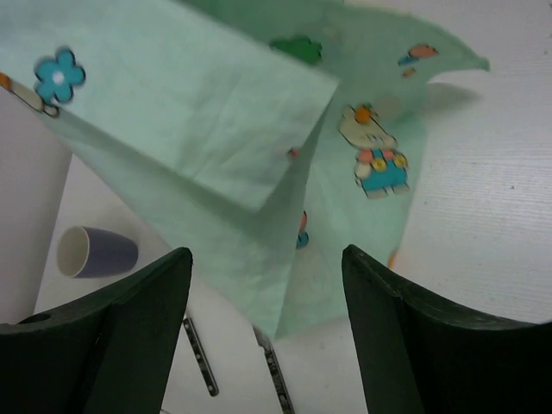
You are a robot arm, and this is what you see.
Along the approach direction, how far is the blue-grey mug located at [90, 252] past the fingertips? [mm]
190 mm
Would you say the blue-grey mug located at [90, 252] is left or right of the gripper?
left
